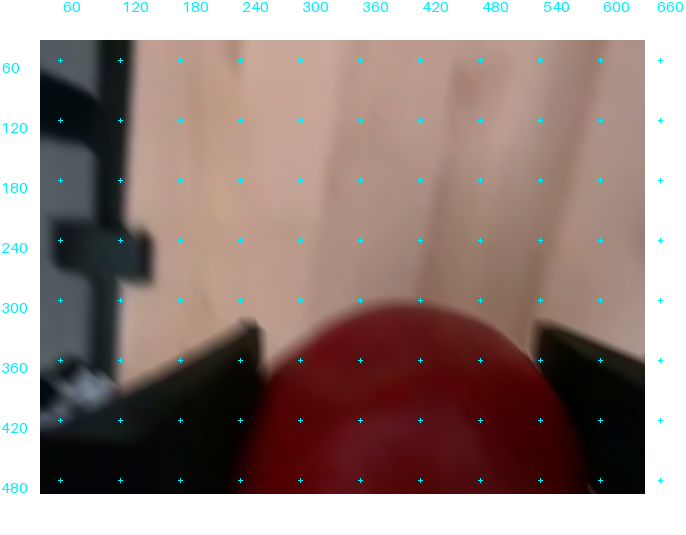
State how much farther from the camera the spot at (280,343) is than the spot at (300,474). 12.1 centimetres
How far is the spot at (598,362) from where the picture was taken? 7.8 centimetres
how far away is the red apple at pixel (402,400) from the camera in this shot 7.0 centimetres
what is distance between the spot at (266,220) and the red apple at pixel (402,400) 13.1 centimetres
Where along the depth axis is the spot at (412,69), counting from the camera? 15.7 centimetres
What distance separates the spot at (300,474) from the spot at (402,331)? 3.2 centimetres
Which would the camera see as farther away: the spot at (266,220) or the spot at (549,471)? The spot at (266,220)
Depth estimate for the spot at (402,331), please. 8.2 centimetres
